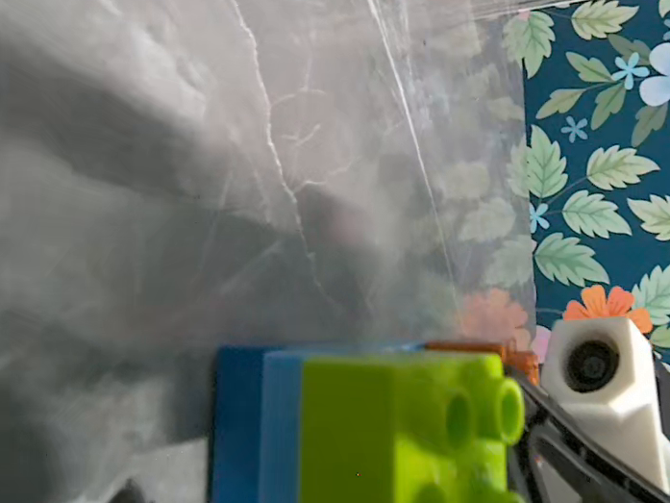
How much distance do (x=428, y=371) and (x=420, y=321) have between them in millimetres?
195

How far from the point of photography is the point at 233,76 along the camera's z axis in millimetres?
155

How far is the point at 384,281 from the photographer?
0.24 m

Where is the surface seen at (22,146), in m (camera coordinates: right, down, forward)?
(-0.048, -0.016, 0.102)

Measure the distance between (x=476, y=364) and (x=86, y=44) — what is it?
8.4 centimetres

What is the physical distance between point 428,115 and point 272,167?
0.15 metres

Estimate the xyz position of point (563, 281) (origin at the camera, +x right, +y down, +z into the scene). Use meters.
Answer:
(0.249, 0.027, 0.696)

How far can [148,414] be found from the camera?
12.9cm

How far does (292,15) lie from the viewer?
0.18 metres

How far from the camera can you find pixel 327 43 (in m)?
0.21

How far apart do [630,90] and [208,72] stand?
2.148 feet

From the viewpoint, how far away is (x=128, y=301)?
0.407 feet

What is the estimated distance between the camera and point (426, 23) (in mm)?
315

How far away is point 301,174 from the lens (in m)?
0.19

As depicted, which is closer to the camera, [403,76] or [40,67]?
[40,67]

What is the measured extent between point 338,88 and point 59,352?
13.1 cm

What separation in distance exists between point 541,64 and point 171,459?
0.69m

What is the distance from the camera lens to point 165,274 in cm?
13.3

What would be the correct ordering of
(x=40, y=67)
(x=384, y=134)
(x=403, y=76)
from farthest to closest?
(x=403, y=76)
(x=384, y=134)
(x=40, y=67)

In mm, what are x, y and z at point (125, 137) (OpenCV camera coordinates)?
(-39, -21, 122)

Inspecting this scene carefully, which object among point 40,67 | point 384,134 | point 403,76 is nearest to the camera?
point 40,67

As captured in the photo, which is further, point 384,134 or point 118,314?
point 384,134
